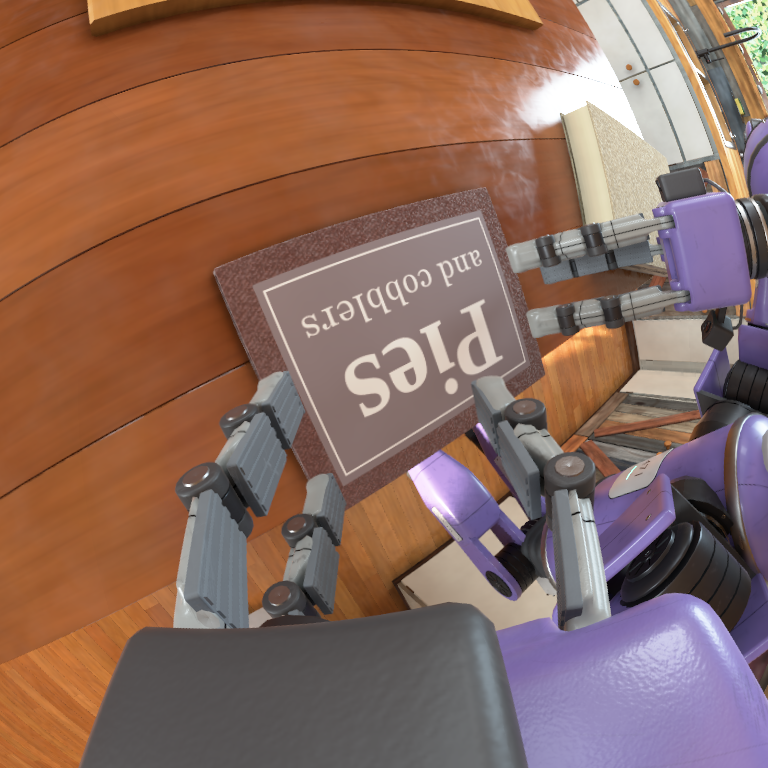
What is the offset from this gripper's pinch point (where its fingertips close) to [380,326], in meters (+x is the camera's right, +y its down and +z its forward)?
(-0.008, -0.068, 0.140)

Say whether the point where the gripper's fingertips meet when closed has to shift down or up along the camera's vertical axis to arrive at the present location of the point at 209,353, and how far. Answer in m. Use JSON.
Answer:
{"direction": "up", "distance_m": 0.045}

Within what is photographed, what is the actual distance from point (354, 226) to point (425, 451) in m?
0.189

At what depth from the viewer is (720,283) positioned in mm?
191

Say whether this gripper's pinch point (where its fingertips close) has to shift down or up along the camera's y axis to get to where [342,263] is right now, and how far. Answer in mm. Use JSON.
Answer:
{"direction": "up", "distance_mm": 112}

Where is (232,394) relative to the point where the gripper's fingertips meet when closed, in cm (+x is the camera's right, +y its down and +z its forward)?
(-11.1, -1.7, 10.4)

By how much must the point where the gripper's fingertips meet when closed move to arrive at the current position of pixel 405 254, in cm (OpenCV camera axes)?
(1.1, -12.7, 14.6)

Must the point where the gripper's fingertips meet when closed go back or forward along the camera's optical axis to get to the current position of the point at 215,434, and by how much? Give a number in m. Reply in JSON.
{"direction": "forward", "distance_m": 0.100}

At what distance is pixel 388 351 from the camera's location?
29.7 cm

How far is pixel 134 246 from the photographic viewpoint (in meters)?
0.215

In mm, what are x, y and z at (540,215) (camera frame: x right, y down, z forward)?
(177, -191, 389)

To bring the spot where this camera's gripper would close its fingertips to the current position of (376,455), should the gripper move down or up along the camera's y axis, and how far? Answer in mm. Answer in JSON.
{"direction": "down", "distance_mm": 31}

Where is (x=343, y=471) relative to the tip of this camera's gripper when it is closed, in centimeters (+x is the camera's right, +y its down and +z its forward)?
(-3.6, 4.1, 13.4)

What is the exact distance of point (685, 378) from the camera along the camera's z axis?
5.702 feet

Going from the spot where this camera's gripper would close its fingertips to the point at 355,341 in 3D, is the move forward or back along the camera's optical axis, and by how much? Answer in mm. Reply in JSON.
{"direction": "forward", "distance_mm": 132}

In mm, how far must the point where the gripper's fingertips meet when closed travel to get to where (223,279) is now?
168

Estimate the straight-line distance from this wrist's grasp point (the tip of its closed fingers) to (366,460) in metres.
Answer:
0.148

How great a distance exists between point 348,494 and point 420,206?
9.46 inches

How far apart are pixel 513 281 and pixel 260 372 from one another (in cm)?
25.0

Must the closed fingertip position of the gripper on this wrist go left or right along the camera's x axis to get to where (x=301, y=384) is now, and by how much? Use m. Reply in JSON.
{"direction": "left", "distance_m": 0.063}
